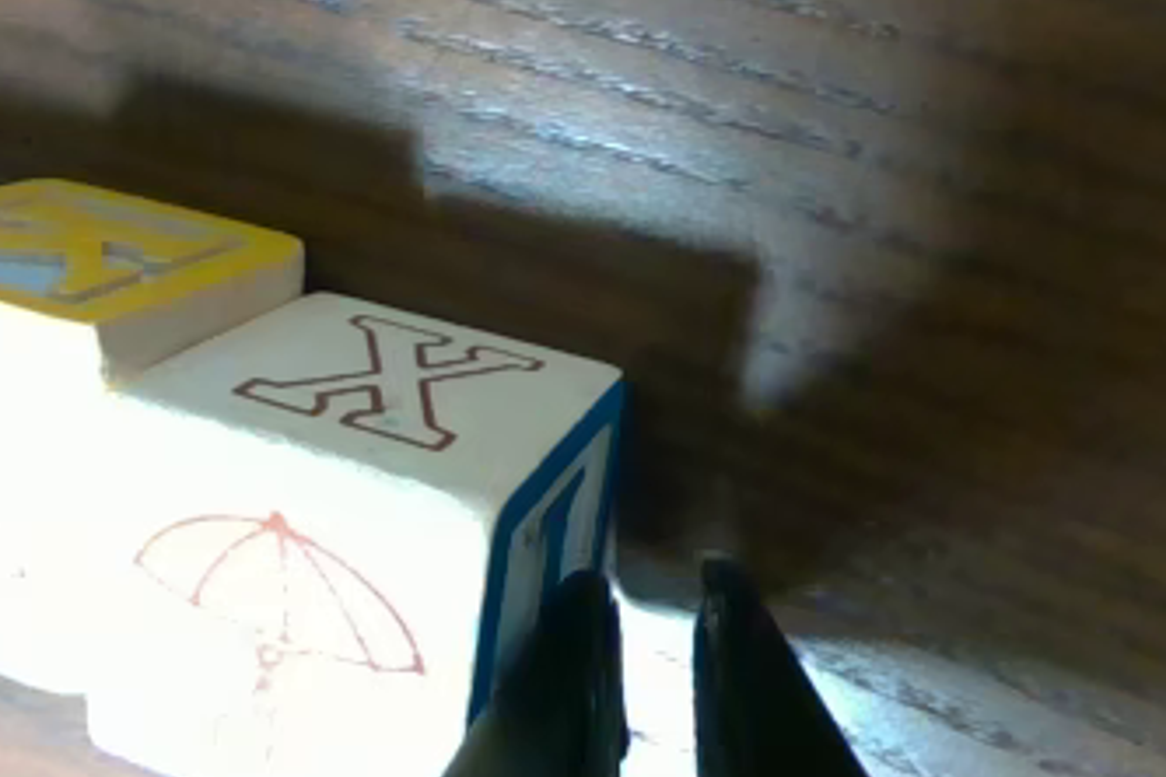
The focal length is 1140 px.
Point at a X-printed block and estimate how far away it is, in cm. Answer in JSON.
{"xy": [362, 519], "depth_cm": 7.5}
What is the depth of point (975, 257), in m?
0.089
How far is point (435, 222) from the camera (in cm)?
10.1
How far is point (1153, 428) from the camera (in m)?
0.088
